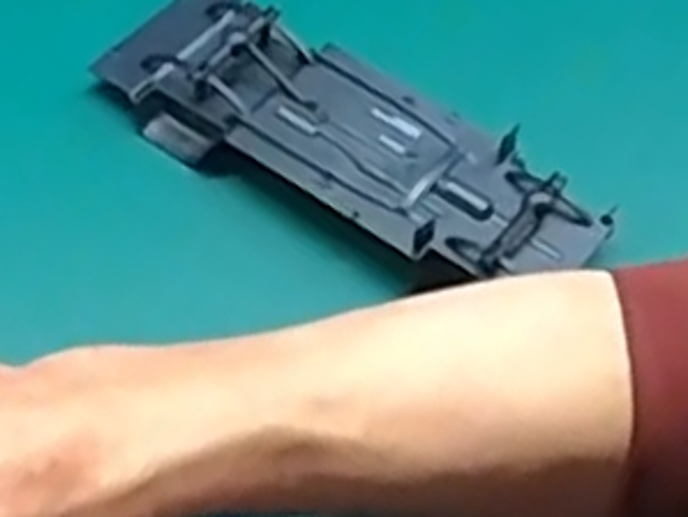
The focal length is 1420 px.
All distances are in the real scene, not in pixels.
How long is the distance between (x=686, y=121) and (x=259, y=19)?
0.715ft

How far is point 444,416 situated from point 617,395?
5.0 cm

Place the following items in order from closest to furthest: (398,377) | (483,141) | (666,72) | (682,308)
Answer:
1. (398,377)
2. (682,308)
3. (483,141)
4. (666,72)

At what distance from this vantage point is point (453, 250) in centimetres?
49.8

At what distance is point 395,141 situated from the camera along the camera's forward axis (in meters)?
0.53

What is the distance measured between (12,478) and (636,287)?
190mm

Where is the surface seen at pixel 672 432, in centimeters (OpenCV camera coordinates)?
(8.7, 4.6, 39.2)

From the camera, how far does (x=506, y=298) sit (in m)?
0.40

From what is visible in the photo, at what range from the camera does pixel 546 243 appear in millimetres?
507

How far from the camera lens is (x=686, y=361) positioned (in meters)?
0.39

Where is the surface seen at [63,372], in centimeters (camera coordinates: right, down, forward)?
(-6.7, 2.8, 33.8)

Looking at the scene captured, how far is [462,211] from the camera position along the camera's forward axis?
50.7cm

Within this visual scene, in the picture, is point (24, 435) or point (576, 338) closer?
point (24, 435)

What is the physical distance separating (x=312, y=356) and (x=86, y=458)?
0.229ft

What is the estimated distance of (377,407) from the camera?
35.9cm

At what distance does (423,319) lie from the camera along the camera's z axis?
0.38 m

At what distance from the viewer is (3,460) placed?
11.99 inches

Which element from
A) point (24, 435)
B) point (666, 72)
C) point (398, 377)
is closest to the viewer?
point (24, 435)

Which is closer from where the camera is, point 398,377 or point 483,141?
point 398,377

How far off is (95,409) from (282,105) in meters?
0.22

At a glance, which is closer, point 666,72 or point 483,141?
point 483,141

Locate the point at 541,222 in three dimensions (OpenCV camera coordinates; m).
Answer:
(0.069, -0.013, 0.511)

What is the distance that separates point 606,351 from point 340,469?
0.08 m
